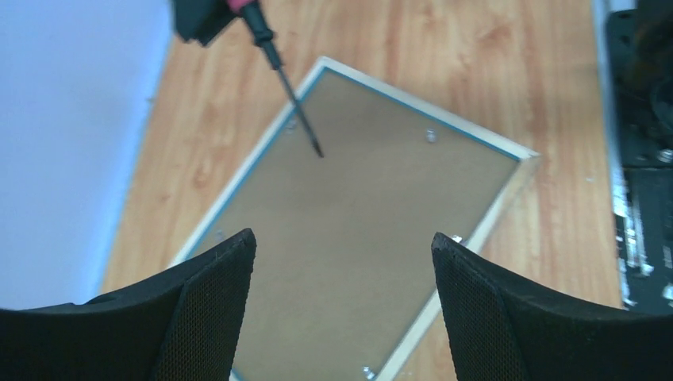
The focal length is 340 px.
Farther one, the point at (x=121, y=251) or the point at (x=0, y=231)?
The point at (x=121, y=251).
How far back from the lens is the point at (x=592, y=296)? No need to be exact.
34 cm.
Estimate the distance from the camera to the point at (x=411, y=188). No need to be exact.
43 cm.
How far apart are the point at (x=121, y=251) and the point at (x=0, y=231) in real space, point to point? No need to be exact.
15 cm.
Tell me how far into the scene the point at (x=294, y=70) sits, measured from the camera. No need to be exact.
55 cm.
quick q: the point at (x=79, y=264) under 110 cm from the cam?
Yes.
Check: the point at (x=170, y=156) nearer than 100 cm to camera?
Yes.
